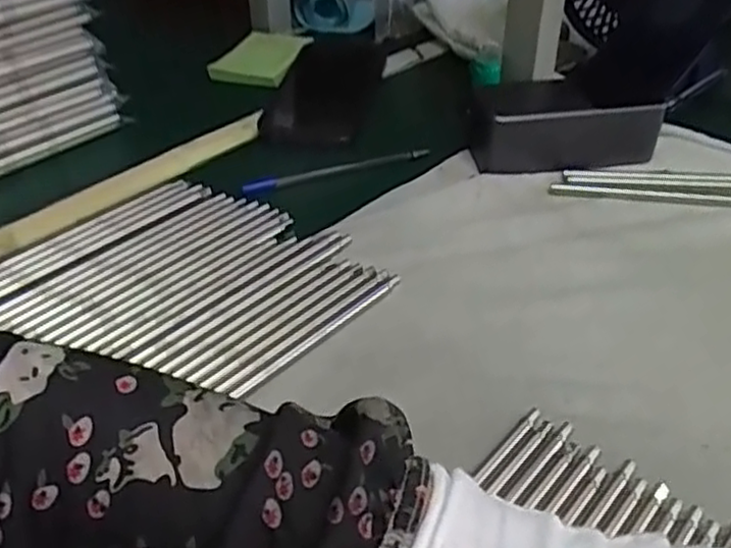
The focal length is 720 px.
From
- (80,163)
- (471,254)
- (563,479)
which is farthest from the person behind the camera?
(80,163)

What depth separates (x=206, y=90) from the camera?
2.191 ft

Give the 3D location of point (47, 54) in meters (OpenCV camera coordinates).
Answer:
(-0.240, -0.166, 0.546)

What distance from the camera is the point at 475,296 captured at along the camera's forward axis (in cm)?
42.7

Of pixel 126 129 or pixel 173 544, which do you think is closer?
pixel 173 544

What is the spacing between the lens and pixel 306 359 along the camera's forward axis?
0.386 meters

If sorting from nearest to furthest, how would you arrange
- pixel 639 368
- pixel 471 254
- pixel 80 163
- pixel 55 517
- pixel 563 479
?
pixel 55 517, pixel 563 479, pixel 639 368, pixel 471 254, pixel 80 163

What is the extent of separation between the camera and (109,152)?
0.605m

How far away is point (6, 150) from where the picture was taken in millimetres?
552

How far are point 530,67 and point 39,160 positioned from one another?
15.16 inches

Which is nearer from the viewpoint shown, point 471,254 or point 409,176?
point 471,254

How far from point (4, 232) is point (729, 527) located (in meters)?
0.455

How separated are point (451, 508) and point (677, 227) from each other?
1.003ft

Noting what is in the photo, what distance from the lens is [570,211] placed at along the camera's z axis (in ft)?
1.595

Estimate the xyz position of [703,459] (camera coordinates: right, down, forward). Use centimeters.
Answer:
(15.4, 8.5, 32.9)

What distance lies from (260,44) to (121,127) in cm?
19.8

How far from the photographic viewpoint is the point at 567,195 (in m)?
0.504

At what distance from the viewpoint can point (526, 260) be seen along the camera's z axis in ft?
1.478

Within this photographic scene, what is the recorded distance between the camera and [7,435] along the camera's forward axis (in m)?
0.228

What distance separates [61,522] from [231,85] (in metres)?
0.513

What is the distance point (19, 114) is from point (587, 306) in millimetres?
439

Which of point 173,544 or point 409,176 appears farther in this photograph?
point 409,176

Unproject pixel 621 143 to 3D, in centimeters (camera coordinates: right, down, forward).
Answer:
(18.7, -9.6, 52.9)
